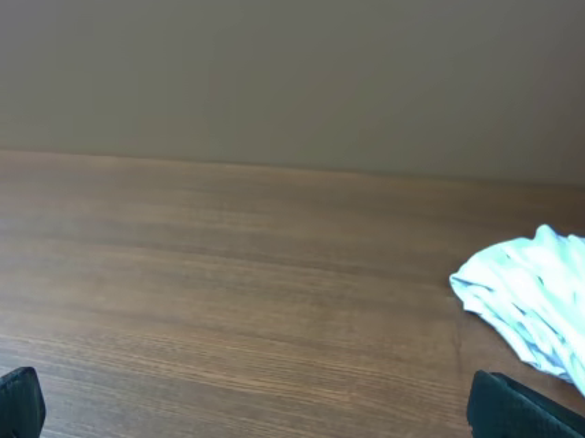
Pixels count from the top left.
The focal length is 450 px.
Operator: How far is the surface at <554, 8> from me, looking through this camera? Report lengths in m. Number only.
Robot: 0.491
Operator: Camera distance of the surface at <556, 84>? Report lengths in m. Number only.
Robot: 0.530
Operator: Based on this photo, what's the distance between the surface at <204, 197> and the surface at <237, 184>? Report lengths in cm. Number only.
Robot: 5.3
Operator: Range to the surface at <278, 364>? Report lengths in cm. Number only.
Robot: 32.4
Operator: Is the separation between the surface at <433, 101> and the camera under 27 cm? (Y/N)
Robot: N.
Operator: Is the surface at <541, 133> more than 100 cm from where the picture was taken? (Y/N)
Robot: N.
